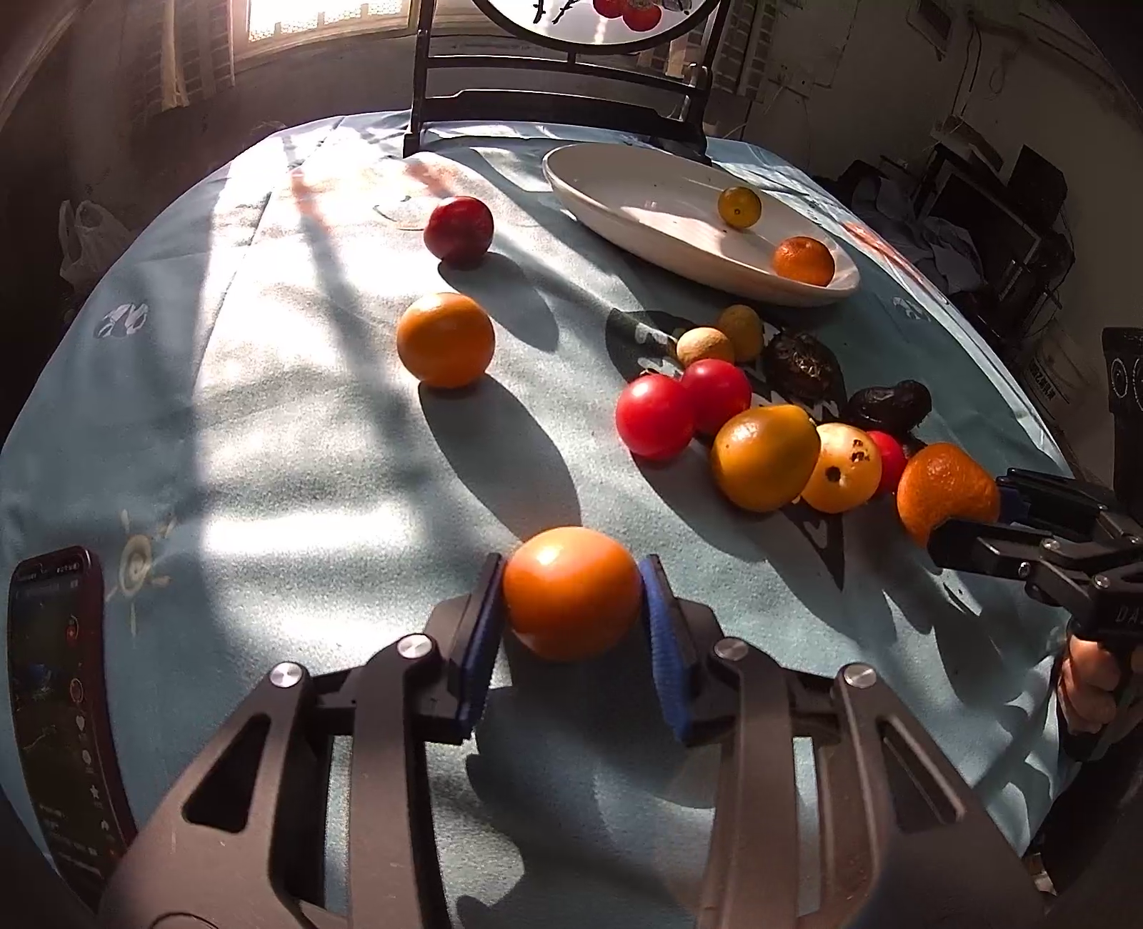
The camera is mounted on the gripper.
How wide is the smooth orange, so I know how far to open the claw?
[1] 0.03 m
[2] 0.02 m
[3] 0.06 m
[1]
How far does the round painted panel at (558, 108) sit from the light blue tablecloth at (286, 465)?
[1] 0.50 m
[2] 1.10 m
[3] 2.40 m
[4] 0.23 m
[1]
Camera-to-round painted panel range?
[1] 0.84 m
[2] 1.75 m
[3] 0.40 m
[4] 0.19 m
[3]
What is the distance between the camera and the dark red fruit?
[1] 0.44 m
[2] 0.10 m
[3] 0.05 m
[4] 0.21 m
[4]
